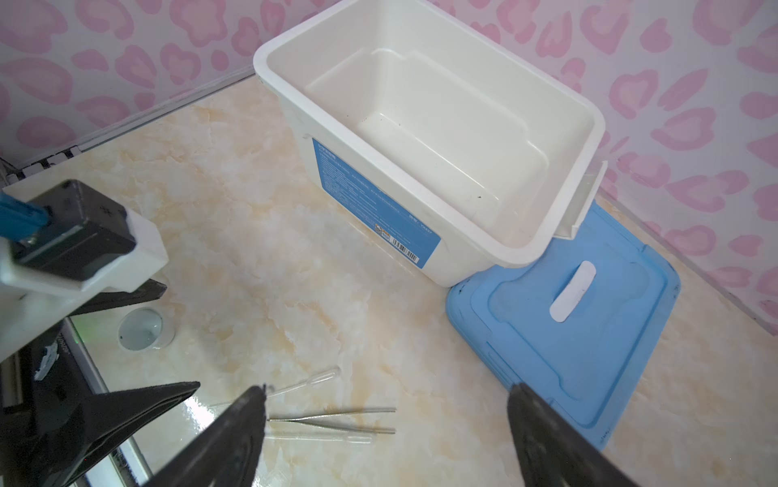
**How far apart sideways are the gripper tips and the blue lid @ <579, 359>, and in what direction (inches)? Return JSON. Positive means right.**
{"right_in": 10.0}

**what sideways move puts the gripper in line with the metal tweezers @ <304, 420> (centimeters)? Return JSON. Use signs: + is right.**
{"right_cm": -8.9}

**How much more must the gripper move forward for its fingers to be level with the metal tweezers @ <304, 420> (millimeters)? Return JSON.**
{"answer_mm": 127}

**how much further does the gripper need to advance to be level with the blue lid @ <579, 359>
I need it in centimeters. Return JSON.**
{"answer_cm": 18.9}

